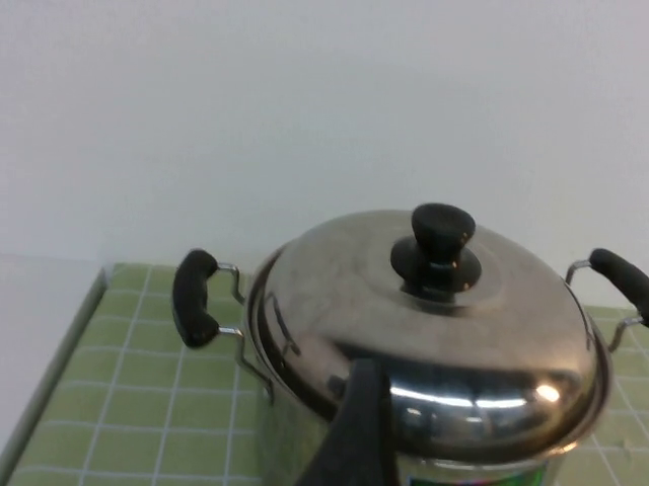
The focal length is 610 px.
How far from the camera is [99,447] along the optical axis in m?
0.44

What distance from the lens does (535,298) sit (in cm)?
36.8

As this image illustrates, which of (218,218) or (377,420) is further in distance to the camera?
(218,218)

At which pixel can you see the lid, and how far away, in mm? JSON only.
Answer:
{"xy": [426, 315], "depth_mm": 340}

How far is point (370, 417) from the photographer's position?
8.8 centimetres

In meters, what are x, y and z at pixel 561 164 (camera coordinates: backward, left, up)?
(-0.574, -0.224, 0.081)

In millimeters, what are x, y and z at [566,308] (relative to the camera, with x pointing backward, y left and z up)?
(-369, -147, -34)

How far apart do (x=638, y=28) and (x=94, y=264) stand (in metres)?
0.54

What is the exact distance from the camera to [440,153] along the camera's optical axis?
1.865ft

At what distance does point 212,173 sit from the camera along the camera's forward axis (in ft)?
1.91

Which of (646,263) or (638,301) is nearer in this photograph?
(638,301)

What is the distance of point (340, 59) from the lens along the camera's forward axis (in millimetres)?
520

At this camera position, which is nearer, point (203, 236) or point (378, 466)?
point (378, 466)

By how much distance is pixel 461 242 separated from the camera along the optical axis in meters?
0.35

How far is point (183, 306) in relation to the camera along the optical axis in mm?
340

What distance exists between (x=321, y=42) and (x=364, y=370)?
45.2 cm

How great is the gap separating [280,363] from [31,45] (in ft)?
1.18

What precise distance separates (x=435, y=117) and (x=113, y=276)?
0.35 m
